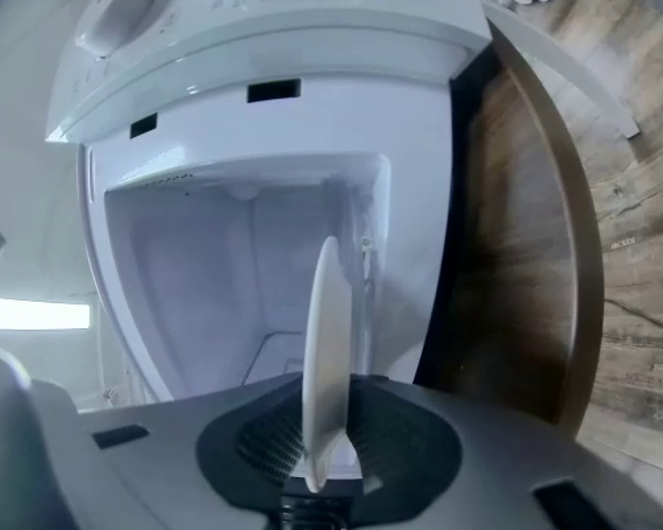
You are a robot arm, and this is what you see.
distance camera the spot at pixel (280, 195)
(Unit: mm) Digits only. -> 325
What distance separates the spot at pixel (298, 315) from the camera in mm? Digits only. -> 400
Camera distance of the plate at pixel (323, 335) in mm? Digits only. -> 90
How far from the camera would you say the spot at pixel (458, 327) is in mm? Digits only. -> 104
Quick one: depth of the spot at pixel (488, 263) in mm? Digits only. -> 82
Which is nearest the camera out of the spot at pixel (277, 161) and the spot at pixel (202, 201)? -> spot at pixel (277, 161)
What's the camera depth reading for the spot at pixel (501, 153) in mm? Digits only. -> 67
